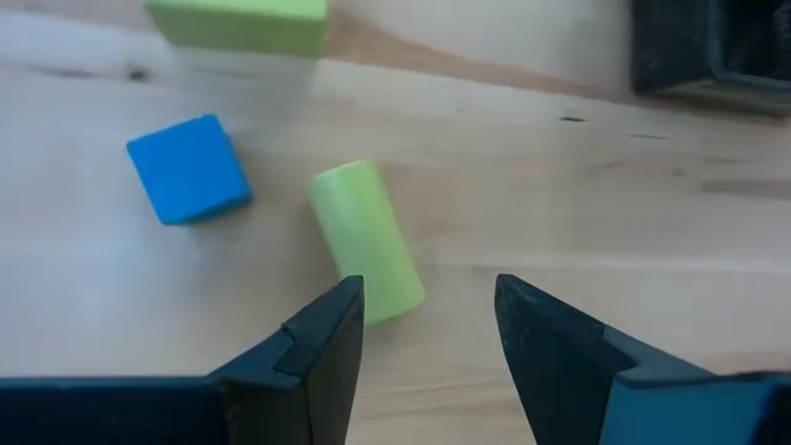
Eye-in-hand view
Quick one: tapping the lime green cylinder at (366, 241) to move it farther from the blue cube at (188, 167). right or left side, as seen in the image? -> left
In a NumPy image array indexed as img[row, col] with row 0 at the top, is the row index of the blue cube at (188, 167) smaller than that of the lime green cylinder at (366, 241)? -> yes
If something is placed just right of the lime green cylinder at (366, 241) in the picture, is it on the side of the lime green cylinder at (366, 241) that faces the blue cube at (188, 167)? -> no
